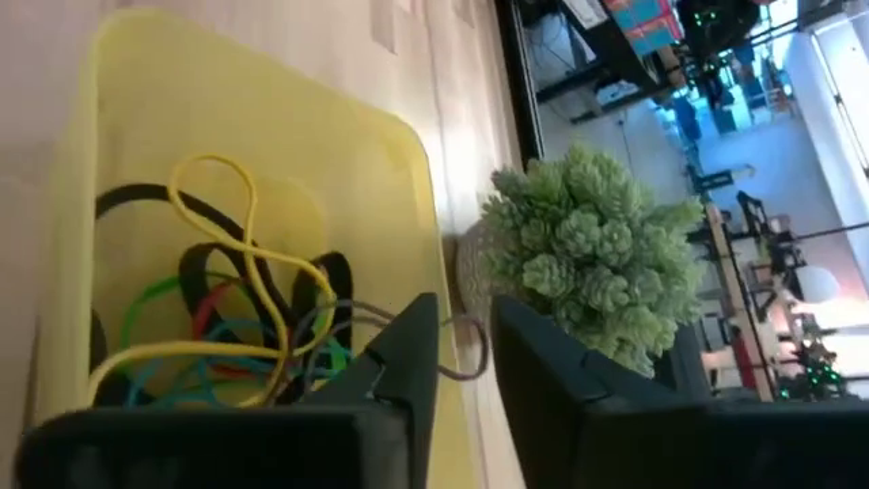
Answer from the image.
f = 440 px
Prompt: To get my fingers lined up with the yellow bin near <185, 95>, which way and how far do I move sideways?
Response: My estimate is 9.1 centimetres left.

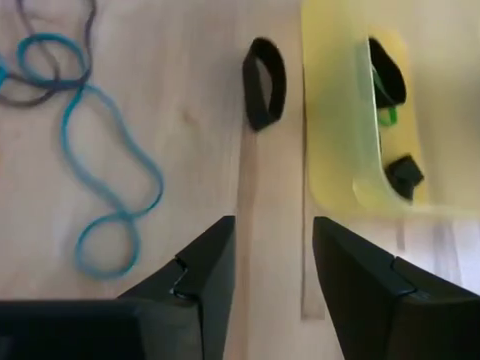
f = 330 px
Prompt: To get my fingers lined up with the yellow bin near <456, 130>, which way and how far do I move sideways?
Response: My estimate is 14.3 centimetres right.

